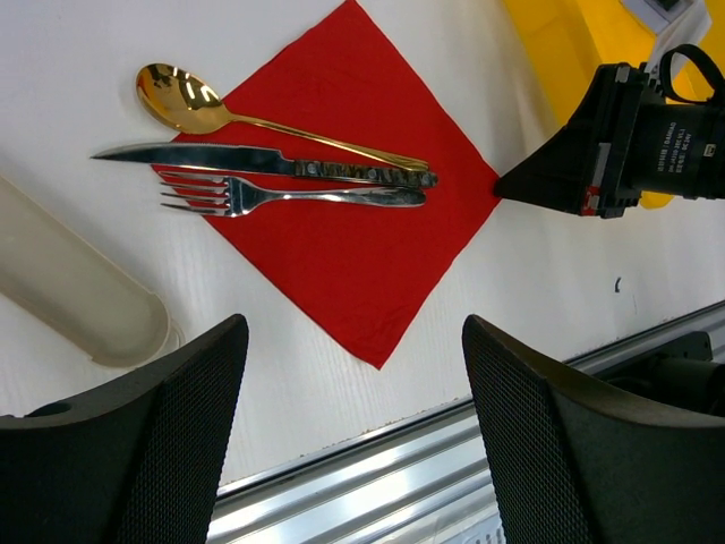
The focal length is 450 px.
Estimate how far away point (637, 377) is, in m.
0.446
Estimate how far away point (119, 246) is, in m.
0.260
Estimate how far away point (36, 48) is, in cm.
24.6
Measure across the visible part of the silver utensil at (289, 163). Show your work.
Actual size ≈ 22.0 cm
Opposite edges: (115, 148), (436, 176)
Apparent size = √((436 - 115)² + (176 - 148)²) = 322 px
